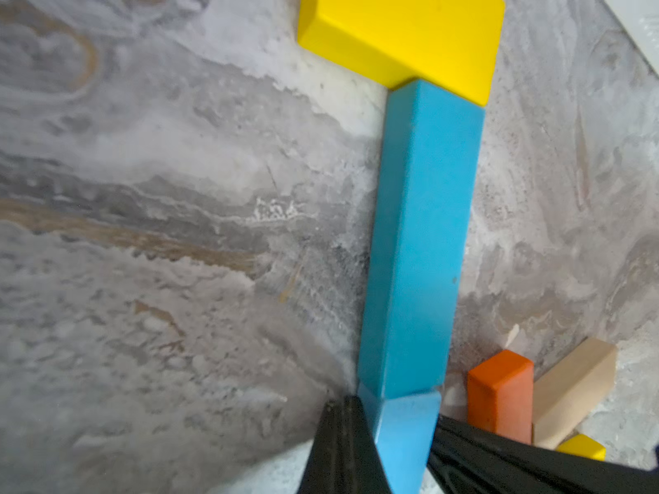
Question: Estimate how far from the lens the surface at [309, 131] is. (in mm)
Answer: 79 mm

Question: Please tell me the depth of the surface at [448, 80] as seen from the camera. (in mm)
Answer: 77 mm

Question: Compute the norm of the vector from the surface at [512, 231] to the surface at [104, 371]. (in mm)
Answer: 152 mm

